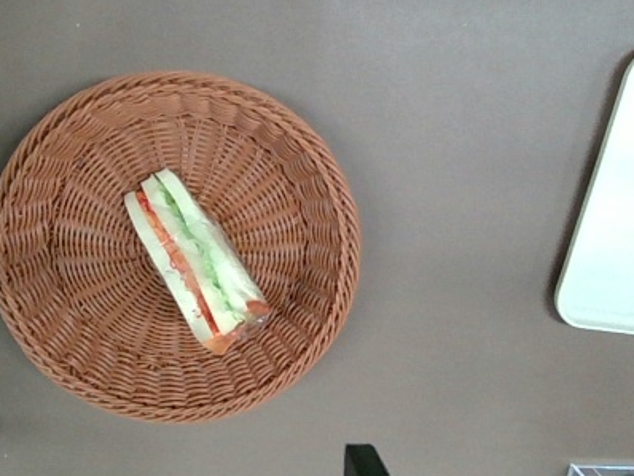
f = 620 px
**Question:** i need the depth for point (489, 201)
A rough figure will do. Say it as you would aloud.
**Answer:** fifty-eight centimetres

**Question:** distance from camera to point (413, 48)? A rough figure will do. Say it as you would aloud.
**Answer:** fifty-two centimetres

**Question:** Now determine: point (604, 366) or point (247, 27), which is farther from the camera?
**Answer:** point (604, 366)

**Question:** Camera-to-point (443, 153) range? A rough figure will do. Say it as you would aloud.
**Answer:** fifty-six centimetres

**Question:** Checking: how far is point (11, 398) from my camera right now? A rough figure will do. Say it as you would aloud.
**Answer:** fifty-five centimetres

**Question:** Need depth of point (246, 67) from the camera. A rough figure will do. Say it as you would aloud.
**Answer:** fifty centimetres

**Question:** What's the spatial distance between point (413, 48) and point (489, 201)? A rough figure will do. Say it as you would aloud.
**Answer:** sixteen centimetres

